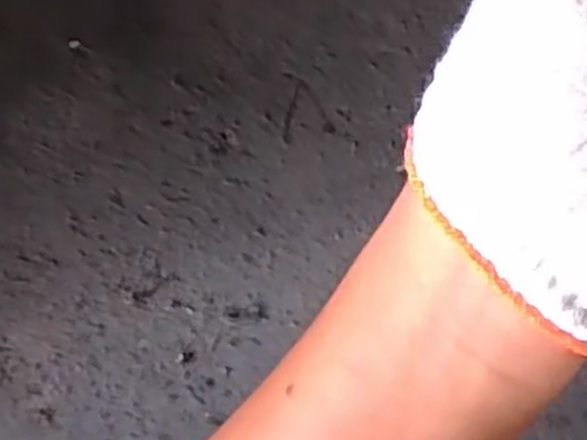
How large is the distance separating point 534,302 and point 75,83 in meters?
0.522

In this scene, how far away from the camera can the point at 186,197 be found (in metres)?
0.613

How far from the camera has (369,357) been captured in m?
0.214

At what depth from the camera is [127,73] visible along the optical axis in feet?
2.120

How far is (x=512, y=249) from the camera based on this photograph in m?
0.191

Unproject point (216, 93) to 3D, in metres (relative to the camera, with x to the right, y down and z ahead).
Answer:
(-0.055, -0.092, 0.635)

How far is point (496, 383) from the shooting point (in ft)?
0.670

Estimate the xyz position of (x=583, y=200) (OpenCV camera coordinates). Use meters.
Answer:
(0.063, -0.004, 0.177)

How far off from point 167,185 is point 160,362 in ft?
0.428

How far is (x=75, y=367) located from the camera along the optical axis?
57.4cm

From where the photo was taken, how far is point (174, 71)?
0.642 m

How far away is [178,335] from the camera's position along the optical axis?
0.577 m

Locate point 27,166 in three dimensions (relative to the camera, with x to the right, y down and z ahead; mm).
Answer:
(-192, -36, 621)

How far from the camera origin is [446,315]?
20.5 cm
